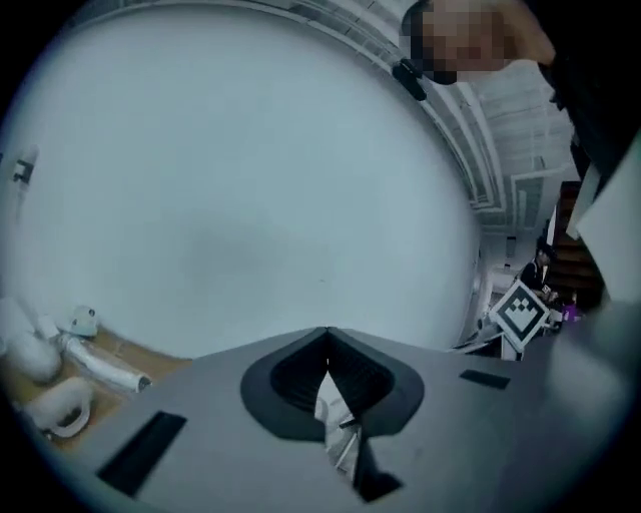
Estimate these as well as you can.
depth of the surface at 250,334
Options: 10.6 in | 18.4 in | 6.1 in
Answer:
18.4 in
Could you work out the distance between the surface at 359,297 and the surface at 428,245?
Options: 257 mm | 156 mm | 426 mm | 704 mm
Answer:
704 mm
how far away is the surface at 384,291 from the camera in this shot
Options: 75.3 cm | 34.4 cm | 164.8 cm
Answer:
75.3 cm
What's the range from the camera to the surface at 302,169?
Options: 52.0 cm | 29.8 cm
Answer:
52.0 cm
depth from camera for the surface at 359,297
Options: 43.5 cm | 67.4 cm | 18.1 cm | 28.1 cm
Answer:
67.4 cm
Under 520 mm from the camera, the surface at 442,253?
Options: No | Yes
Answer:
No
